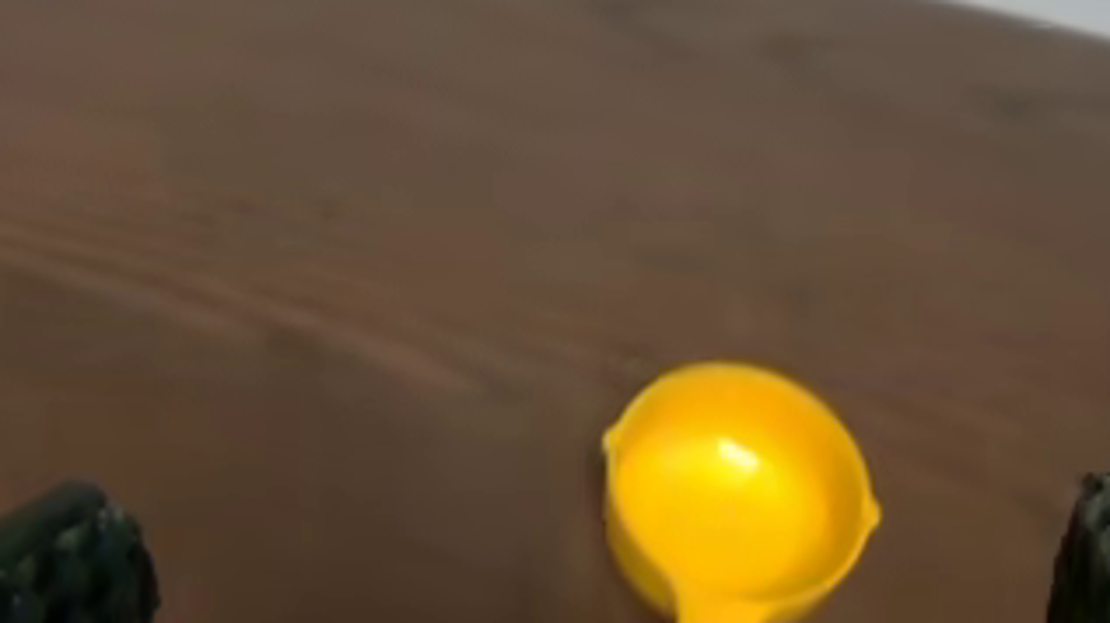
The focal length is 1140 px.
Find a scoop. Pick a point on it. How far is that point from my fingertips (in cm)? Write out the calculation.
Where the fingertips would meet: at (598, 554), depth ≈ 9.5 cm
Scoop: at (747, 516), depth ≈ 29.5 cm
Ahead = object depth - fingertip depth = 29.5 - 9.5 = 20.0 cm
Right of the fingertips ≈ 3.7 cm
Down from the fingertips ≈ 6.1 cm
Total distance = sqrt(ahead^2 + right^2 + down^2) = sqrt(20.0^2 + 3.7^2 + 6.1^2) = 21.2 cm
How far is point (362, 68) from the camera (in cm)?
44.8
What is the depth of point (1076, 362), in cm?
38.7
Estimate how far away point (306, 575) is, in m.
0.267
